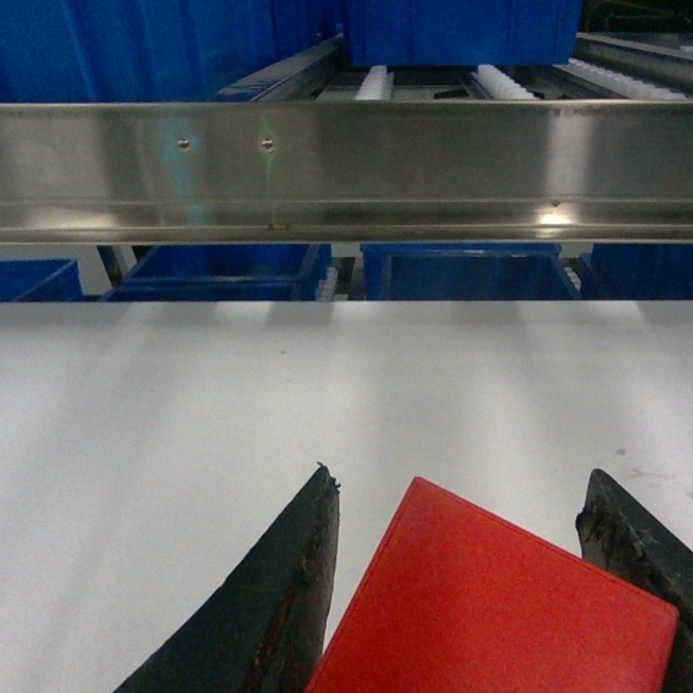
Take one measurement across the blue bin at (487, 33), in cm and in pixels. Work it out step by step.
Actual size ≈ 32.2 cm
Opposite edges: (347, 33), (575, 33)
Size in the image = 575 − 347 = 228 px
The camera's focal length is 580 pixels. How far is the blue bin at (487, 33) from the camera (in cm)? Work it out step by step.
Distance from the camera = focal length × actual size / size in the image = 580 × 32.2 / 228 = 81.9 cm
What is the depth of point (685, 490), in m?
0.369
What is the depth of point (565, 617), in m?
0.066
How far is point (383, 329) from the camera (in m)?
0.491
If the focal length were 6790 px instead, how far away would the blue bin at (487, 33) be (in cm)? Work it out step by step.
Distance from the camera = focal length × actual size / size in the image = 6790 × 32.2 / 228 = 958.9 cm
